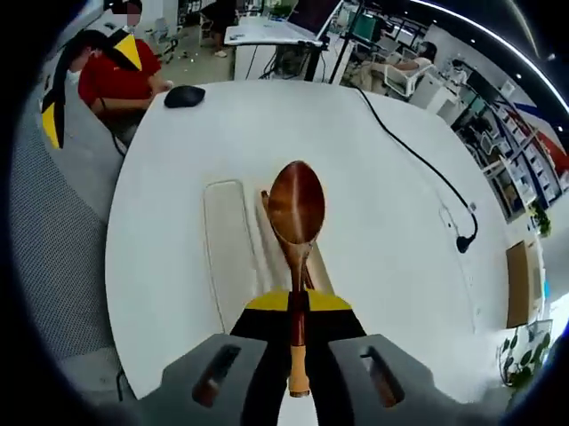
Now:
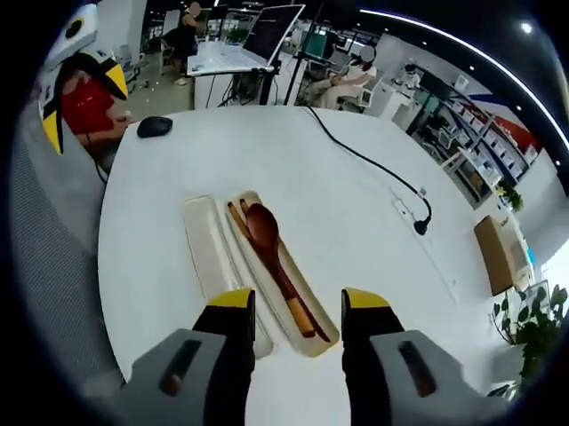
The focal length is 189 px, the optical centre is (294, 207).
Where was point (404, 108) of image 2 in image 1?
[449, 104]
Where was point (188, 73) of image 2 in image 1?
[226, 41]
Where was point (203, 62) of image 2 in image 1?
[244, 32]
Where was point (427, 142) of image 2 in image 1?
[468, 143]
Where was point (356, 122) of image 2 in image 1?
[406, 113]
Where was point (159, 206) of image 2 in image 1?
[179, 187]
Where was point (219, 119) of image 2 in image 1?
[257, 92]
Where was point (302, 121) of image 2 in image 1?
[352, 104]
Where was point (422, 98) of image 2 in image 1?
[469, 97]
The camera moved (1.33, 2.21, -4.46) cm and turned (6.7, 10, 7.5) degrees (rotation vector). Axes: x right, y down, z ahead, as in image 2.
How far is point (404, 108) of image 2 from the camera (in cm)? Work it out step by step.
In image 1: (449, 104)
Lens distortion: too large to triangulate
Depth ≈ 309.0 cm
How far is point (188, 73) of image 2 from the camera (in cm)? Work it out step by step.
In image 1: (226, 41)
Lens distortion: too large to triangulate
Depth ≈ 35.5 cm
